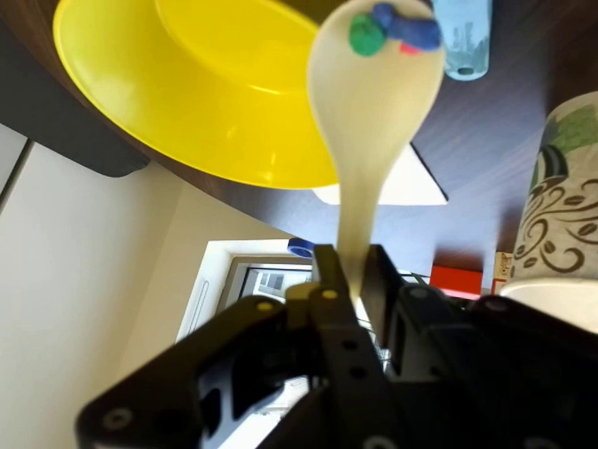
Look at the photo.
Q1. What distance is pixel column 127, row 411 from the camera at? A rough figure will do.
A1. 82mm

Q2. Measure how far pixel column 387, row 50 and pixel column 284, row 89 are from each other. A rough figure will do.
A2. 195mm

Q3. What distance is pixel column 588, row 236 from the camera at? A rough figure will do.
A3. 224mm

